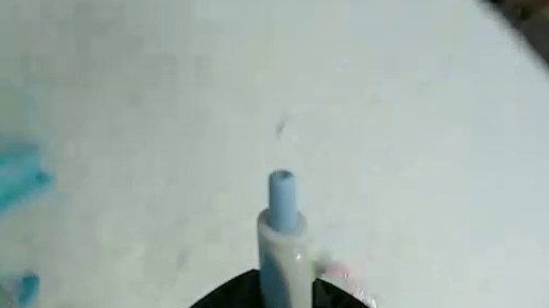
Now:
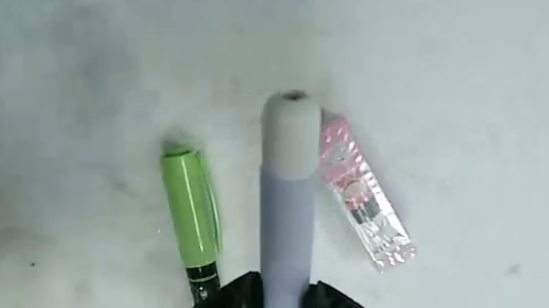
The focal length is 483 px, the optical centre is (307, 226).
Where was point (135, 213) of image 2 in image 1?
hidden
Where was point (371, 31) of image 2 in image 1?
[356, 182]
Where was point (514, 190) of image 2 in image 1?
[459, 243]
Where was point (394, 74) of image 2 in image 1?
[374, 199]
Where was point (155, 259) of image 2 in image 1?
out of view
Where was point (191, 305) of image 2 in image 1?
out of view
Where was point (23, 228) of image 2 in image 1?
out of view
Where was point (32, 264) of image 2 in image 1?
out of view
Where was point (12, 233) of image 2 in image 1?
out of view
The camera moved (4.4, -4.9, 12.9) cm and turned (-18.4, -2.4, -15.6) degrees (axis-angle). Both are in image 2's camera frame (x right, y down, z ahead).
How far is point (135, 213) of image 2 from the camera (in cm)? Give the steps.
Match in image 1: hidden, so can't triangulate
Estimated depth: about 17.2 cm
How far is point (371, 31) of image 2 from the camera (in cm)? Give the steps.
Match in image 1: (356, 182)
Lens distortion: small
With the camera's turn undone = (356, 182) rotated by (18.4, 2.4, 15.6) degrees = (415, 36)
Parallax in x = 415 - 371 = 44 px
Pixels from centre = 415 - 307 = 108 px
Depth = (focal length * move right - pixels from centre * move ahead) / parallax = (483 * 4.4 - 108 * 12.9) / 44 = (2125.2 - 1393.2) / 44 = 732 / 44 = 16.6 cm
